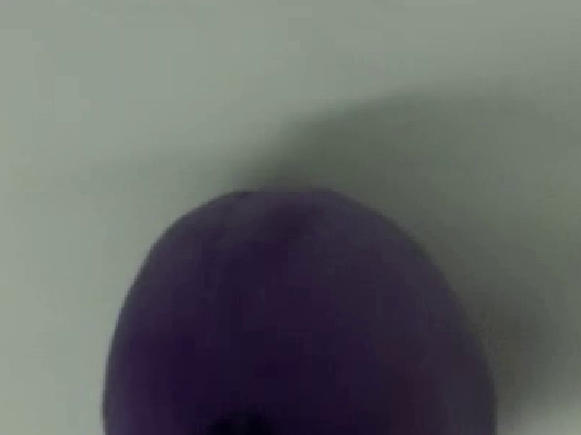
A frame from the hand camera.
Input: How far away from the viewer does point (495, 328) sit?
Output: 207 mm
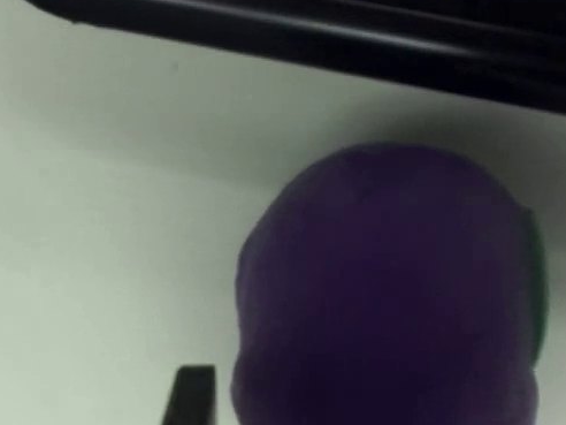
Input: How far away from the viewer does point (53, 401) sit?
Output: 226 mm
